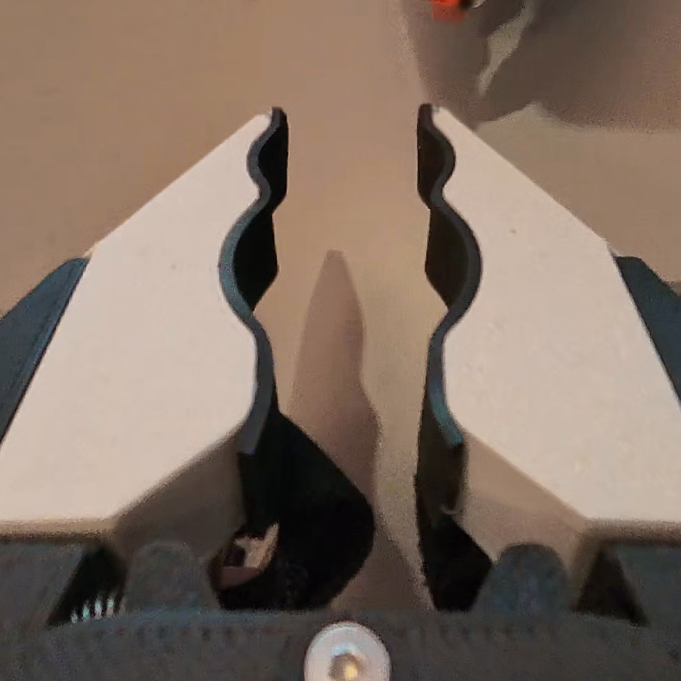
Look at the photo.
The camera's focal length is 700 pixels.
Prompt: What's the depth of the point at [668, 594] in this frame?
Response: 6.3 centimetres

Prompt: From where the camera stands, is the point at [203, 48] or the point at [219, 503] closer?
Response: the point at [219, 503]

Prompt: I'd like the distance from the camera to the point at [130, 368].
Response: 8.0 centimetres

